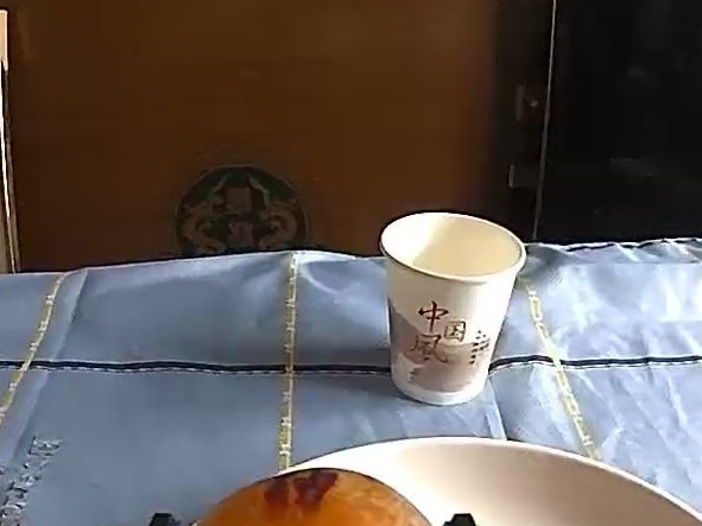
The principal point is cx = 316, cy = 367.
### xyz of the paper cup relative to the camera, in mm, axes x forward, y left, z up.
(348, -67, 23)

